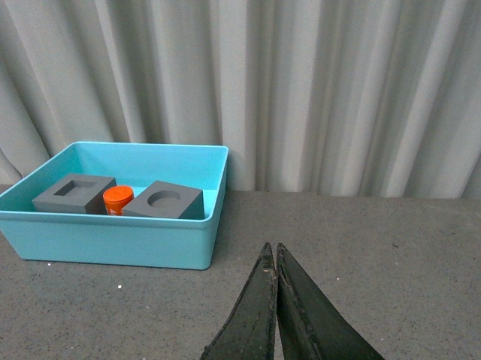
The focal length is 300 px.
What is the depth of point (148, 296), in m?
0.399
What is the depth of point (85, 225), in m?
0.400
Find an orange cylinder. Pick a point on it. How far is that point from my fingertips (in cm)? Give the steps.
Where the fingertips would meet: pixel (264, 250), depth: about 10.0 cm
Orange cylinder: pixel (117, 196), depth: about 46.4 cm
Ahead = object depth - fingertip depth = 46.4 - 10.0 = 36.4 cm
Right of the fingertips: about -19.9 cm
Down from the fingertips: about -0.2 cm
Total distance = sqrt(ahead^2 + right^2 + down^2) = sqrt(36.4^2 + (-19.9)^2 + (-0.2)^2) = 41.5 cm
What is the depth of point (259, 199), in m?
0.611
